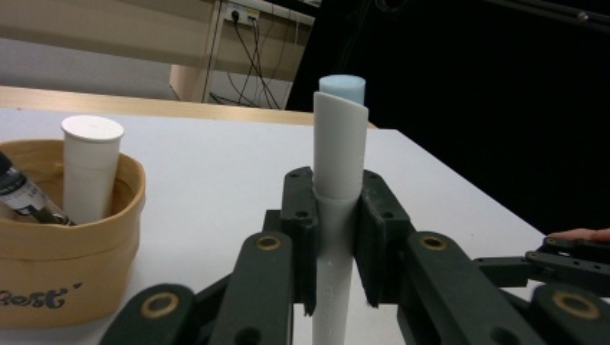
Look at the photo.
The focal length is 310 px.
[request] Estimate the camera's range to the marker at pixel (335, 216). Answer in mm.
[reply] Looks like 92 mm.
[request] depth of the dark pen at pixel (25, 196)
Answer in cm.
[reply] The camera is 12.1 cm from the dark pen at pixel (25, 196).
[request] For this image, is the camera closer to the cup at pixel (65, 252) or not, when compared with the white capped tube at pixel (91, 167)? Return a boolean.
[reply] True
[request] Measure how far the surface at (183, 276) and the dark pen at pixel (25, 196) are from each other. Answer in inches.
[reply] The distance is about 4.7 in.
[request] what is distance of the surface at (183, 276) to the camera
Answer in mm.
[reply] 219 mm from the camera.
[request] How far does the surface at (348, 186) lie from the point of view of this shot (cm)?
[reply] Roughly 8.8 cm.
